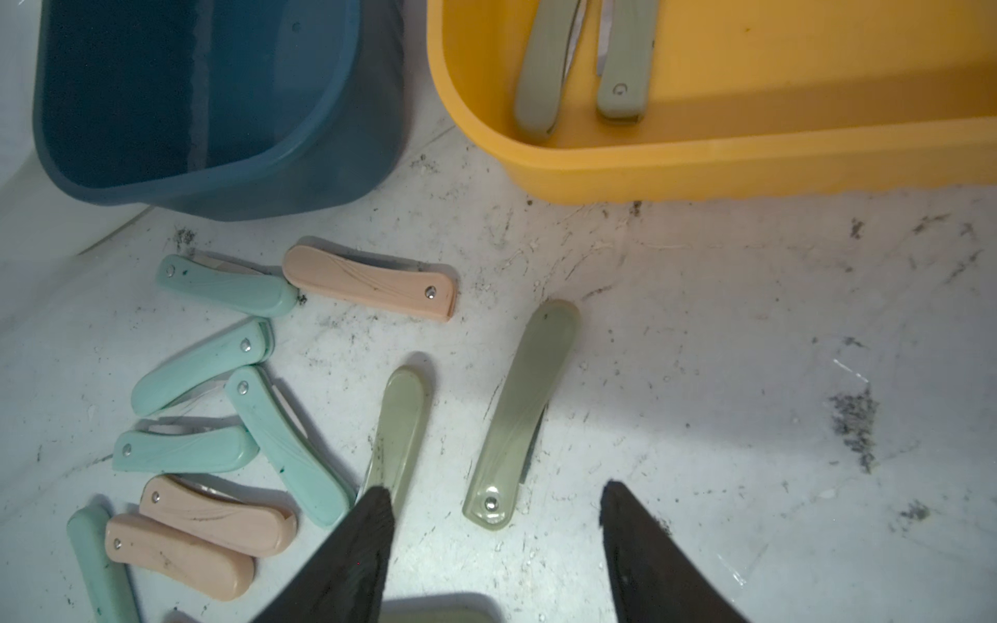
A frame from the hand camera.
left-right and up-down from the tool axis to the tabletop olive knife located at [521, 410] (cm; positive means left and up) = [-1.2, -2.1]
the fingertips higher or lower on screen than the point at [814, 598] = higher
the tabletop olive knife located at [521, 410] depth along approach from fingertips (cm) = 5.9
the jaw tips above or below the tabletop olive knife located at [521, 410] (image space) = below
